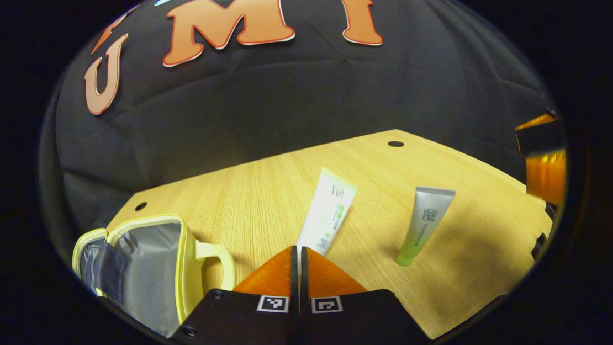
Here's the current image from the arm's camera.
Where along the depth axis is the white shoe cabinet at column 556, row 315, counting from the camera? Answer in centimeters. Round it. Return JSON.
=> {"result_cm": null}
Point to a small green-capped tube. Return JSON.
=> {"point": [425, 222]}
Give the depth of the wooden table at column 257, row 200 relative to the camera. Answer in centimeters. Round it. Return JSON.
=> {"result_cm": 38}
